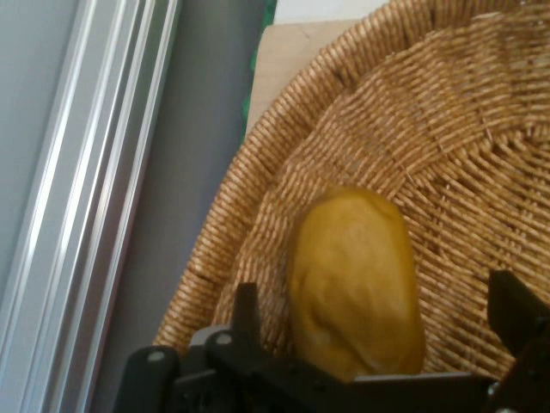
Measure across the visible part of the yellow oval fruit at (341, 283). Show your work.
Real size ≈ 4.9 cm
Opposite edges: (286, 290), (416, 276)
Size in pixels = √((416 − 286)² + (290 − 276)²) = 131 px
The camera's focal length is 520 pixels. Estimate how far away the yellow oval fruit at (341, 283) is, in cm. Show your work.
Depth = focal length × real size / size in pixels = 520 × 4.9 / 131 = 19.5 cm
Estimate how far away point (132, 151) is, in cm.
43.4
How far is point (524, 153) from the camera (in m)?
0.233
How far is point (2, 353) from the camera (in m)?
0.408
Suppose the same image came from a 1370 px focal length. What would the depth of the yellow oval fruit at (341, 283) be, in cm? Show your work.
Depth = focal length × real size / size in pixels = 1370 × 4.9 / 131 = 51.2 cm
